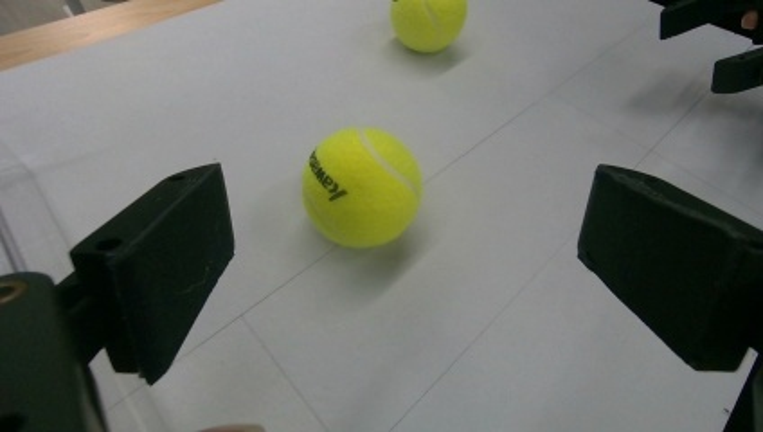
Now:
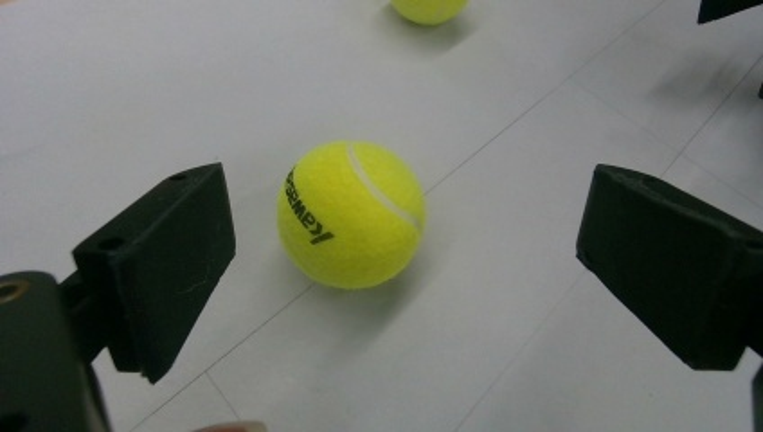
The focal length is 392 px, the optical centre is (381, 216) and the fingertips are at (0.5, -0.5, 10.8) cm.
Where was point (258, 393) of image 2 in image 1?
[284, 332]
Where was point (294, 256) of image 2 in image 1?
[315, 217]
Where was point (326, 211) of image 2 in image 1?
[341, 173]
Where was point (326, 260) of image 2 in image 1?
[341, 214]
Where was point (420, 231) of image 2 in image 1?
[417, 196]
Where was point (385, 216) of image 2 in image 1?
[388, 178]
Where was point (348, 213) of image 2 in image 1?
[358, 173]
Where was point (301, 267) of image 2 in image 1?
[321, 227]
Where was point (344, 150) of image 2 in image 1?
[355, 131]
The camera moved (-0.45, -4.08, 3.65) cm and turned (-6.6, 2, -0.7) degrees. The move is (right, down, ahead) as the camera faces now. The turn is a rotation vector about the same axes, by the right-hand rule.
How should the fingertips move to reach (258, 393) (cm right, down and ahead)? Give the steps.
Match in image 1: (284, 332)
Lens distortion: small
Corrected for the turn = (284, 332) rotated by (6.6, -2, 0.7) degrees = (271, 284)
Disparity in y = 284 - 393 = -109 px
Pixels from centre = 284 - 216 = 68 px
Depth = (focal length * move down - pixels from centre * move ahead) / disparity = (392 * (-4.08) - 68 * 3.65) / (-109) = (-1599.36 - 248.2) / (-109) = -1847.56 / (-109) = 17.0 cm
Right of the camera = (x - centre x) * depth / focal length = (258 - 381) * 17.0 / 392 = -5.3 cm
Down from the camera = (y - centre y) * depth / focal length = (393 - 216) * 17.0 / 392 = 7.7 cm
Offset = (right, down, depth) - fingertips = (-5.3, 7.7, 17.0) - (0.5, -0.5, 10.8) = (-5.8, 8.2, 6.2) cm
Between the fingers? no
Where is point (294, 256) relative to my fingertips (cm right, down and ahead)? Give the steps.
Match in image 1: (315, 217)
Lens distortion: small
Corrected for the turn = (315, 217) rotated by (6.6, -2, 0.7) degrees = (301, 171)
Disparity in y = 171 - 256 = -85 px
Pixels from centre = 171 - 216 = -45 px
Depth = (focal length * move down - pixels from centre * move ahead) / disparity = (392 * (-4.08) - (-45) * 3.65) / (-85) = (-1599.36 - (-164.25)) / (-85) = -1435.11 / (-85) = 16.9 cm
Right of the camera = (x - centre x) * depth / focal length = (294 - 381) * 16.9 / 392 = -3.8 cm
Down from the camera = (y - centre y) * depth / focal length = (256 - 216) * 16.9 / 392 = 1.7 cm
Offset = (right, down, depth) - fingertips = (-3.8, 1.7, 16.9) - (0.5, -0.5, 10.8) = (-4.3, 2.2, 6.1) cm
Between the fingers? no
